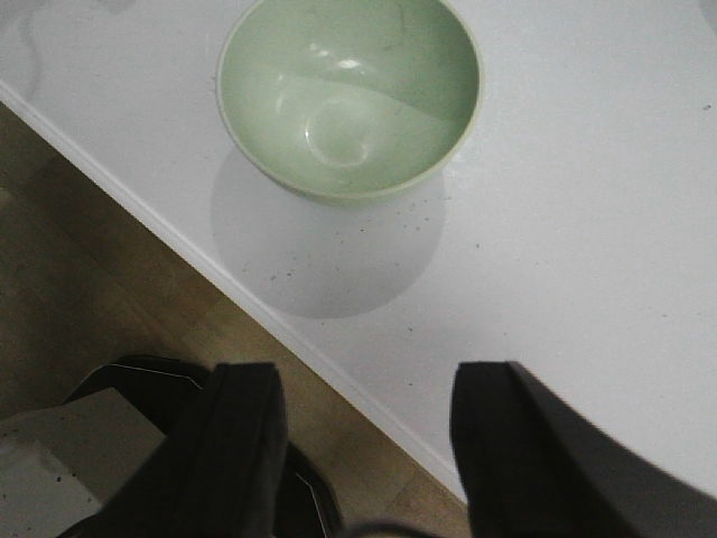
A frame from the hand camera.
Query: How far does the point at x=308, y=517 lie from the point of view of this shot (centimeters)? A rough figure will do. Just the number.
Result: 94
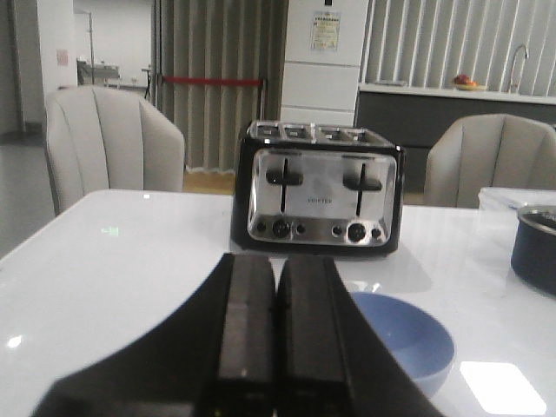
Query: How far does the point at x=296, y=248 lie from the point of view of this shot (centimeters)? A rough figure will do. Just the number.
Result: 64
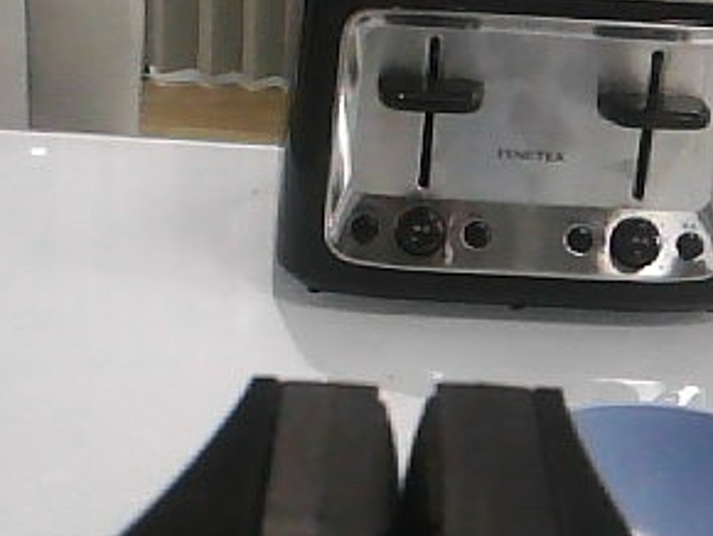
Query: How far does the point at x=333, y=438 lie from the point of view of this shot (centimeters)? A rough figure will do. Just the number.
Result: 10
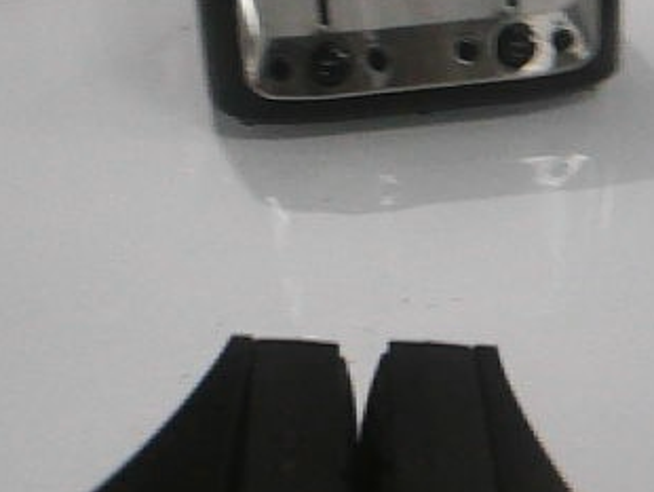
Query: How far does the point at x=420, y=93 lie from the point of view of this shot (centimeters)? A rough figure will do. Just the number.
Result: 62
